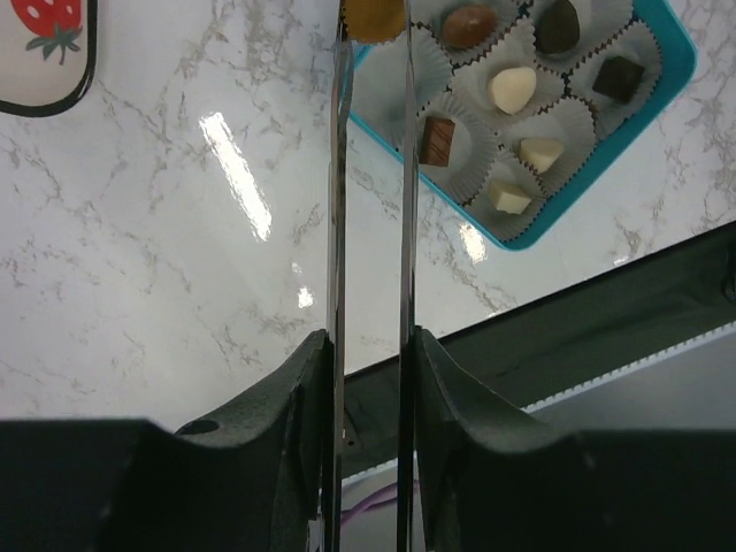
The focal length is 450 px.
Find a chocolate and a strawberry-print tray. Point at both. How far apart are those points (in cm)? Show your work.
Chocolate: at (558, 28), depth: about 31.4 cm
Strawberry-print tray: at (47, 35), depth: about 28.2 cm
Gap across the image: about 33.6 cm
Depth gap = 31.4 - 28.2 = 3.2 cm
Straight-line distance = sqrt(gap across the image^2 + depth gap^2) = sqrt(33.6^2 + 3.2^2) = 33.8 cm
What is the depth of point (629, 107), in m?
0.34
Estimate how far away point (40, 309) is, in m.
0.36
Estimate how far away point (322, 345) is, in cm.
11.9
